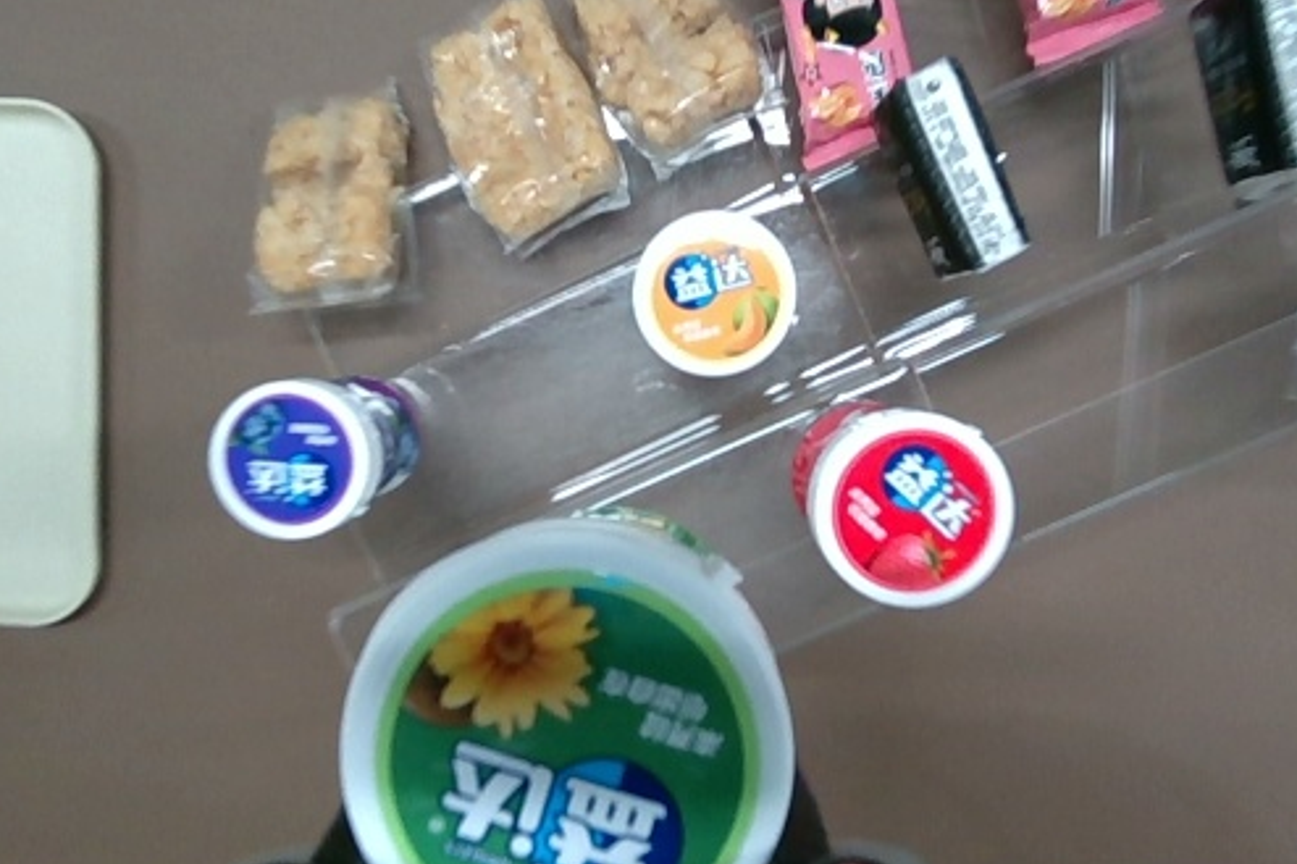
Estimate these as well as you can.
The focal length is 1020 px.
Q1. Length of the black packet at column 954, row 190?
A. 7.2 centimetres
B. 13.0 centimetres
C. 4.0 centimetres
A1. A

Q2. From where this photo was taken, how far away is the black packet at column 954, row 190?
A. 35.7 centimetres
B. 64.1 centimetres
A2. A

Q3. Let's figure out how wide the black packet at column 954, row 190 is.
A. 3.6 centimetres
B. 10.0 centimetres
C. 7.1 centimetres
D. 5.1 centimetres
A3. A

